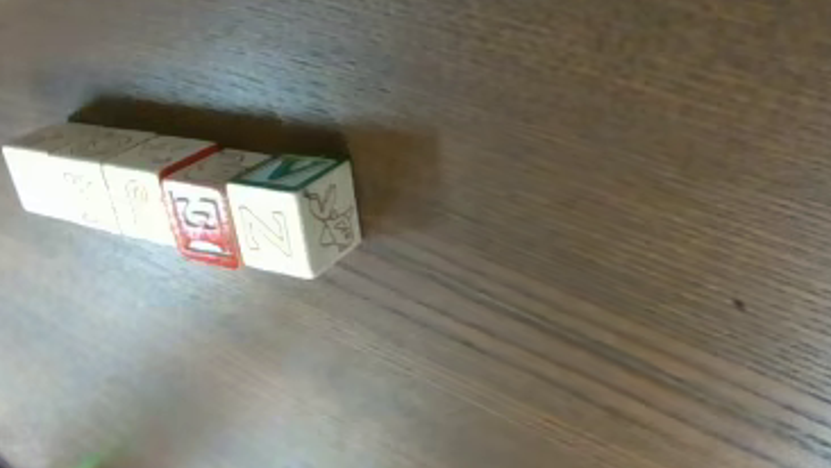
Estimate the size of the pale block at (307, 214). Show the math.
Physical size ≈ 3.9 cm
Opposite edges: (236, 225), (356, 208)
Size in pixels = √((356 - 236)² + (225 - 208)²) = 121 px
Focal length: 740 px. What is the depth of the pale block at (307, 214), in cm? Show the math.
Distance from the camera = focal length · physical size / size in pixels = 740 · 3.9 / 121 = 23.9 cm
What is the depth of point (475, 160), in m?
0.218
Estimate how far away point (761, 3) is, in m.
0.161
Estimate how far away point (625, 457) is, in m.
0.239
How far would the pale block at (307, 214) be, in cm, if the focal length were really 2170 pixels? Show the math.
Distance from the camera = focal length · physical size / size in pixels = 2170 · 3.9 / 121 = 69.9 cm
